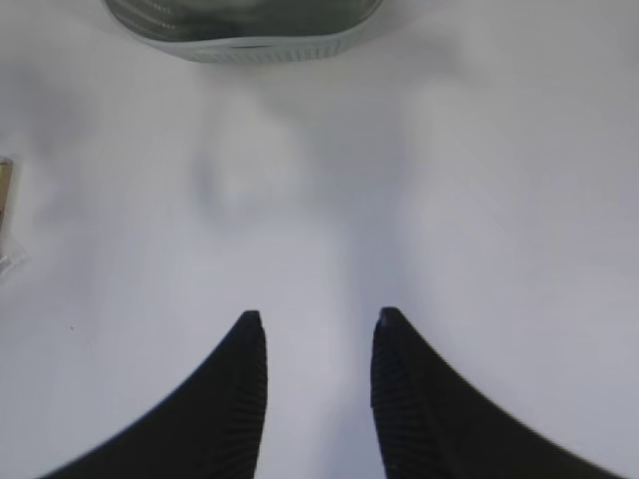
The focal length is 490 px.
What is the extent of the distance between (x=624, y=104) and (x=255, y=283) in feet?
0.906

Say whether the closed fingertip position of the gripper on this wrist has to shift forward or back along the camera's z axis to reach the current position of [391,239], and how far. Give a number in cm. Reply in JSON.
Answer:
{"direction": "forward", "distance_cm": 21.6}

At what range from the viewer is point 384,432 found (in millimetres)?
106

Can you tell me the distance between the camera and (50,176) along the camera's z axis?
1.114 ft

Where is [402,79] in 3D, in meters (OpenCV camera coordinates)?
(0.055, -0.095, 0.330)

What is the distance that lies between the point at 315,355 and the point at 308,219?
9.6cm

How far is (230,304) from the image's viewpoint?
343 mm

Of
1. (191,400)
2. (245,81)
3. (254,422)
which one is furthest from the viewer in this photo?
(245,81)

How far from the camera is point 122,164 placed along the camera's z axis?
0.338 meters

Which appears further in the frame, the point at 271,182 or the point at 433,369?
the point at 271,182

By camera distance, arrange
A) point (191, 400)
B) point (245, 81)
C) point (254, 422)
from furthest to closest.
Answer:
1. point (245, 81)
2. point (254, 422)
3. point (191, 400)

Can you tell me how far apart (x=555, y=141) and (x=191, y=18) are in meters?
0.256

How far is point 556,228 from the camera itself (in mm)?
335

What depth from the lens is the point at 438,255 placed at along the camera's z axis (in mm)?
337

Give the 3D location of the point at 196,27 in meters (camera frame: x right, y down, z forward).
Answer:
(-0.083, -0.129, 0.328)

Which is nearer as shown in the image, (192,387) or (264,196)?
(192,387)

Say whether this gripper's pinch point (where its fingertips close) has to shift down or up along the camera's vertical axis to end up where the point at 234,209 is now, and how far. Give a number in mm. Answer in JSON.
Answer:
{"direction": "up", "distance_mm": 34}

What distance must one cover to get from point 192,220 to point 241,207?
0.035 meters

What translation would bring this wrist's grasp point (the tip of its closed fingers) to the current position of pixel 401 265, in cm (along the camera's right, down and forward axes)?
(5.7, 0.6, 21.7)

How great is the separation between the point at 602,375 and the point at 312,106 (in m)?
0.273

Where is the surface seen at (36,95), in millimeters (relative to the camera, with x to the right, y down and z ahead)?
(-194, -86, 336)

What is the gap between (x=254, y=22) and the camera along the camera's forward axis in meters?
0.328

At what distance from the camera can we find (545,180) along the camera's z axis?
333 mm

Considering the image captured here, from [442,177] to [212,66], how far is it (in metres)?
0.173

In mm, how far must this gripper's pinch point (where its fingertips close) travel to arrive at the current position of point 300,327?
228

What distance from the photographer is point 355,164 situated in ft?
1.097
